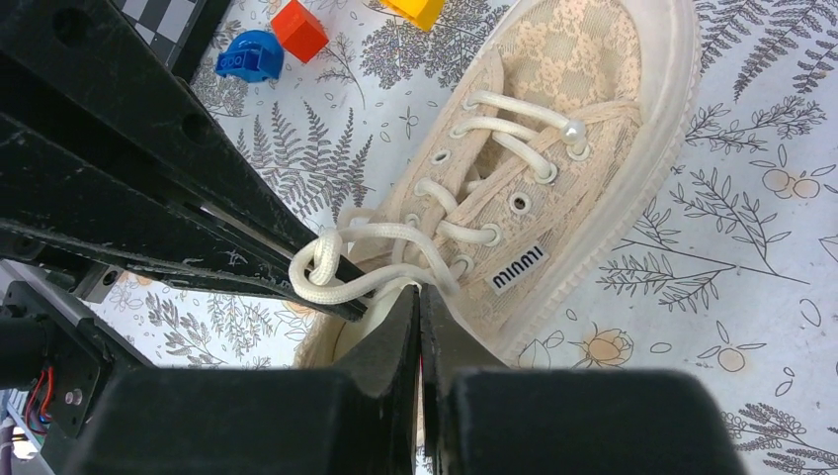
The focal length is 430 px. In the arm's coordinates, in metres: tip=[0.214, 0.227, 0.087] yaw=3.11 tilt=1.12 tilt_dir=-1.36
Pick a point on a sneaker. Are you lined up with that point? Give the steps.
Sneaker: at (528, 185)
Going straight down, the gripper lands at: (495, 304)
Error right in the image ≈ 0.034 m
Error up in the image ≈ 0.041 m
Image right, in the arm's axes = (cos(yaw), sin(yaw)) = (cos(3.11), sin(3.11)) = (-1.000, 0.032)
Image up, in the arm's axes = (-sin(yaw), cos(yaw)) = (-0.032, -1.000)
Move = error right * image right + error up * image up = 0.034 * (-1.000, 0.032) + 0.041 * (-0.032, -1.000) = (-0.035, -0.040) m
Goal = tip + move = (0.214, 0.227) + (-0.035, -0.040) = (0.179, 0.187) m
Distance to move = sqrt((-0.035)^2 + (-0.040)^2) = 0.053 m
Lined up (within 0.02 m)? 0.053 >= 0.02, so no
